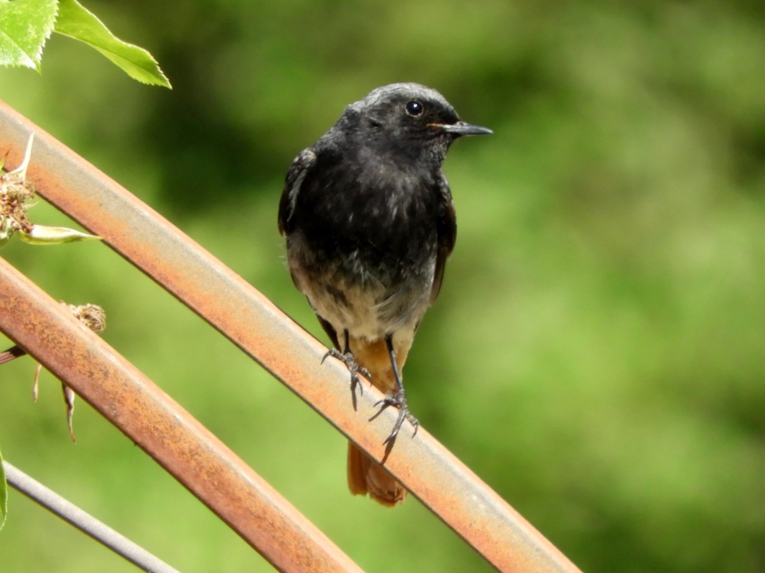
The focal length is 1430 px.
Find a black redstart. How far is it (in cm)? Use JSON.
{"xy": [373, 239], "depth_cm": 45.0}
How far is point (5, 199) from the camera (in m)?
0.251
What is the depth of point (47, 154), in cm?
28.9
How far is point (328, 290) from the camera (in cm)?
46.3
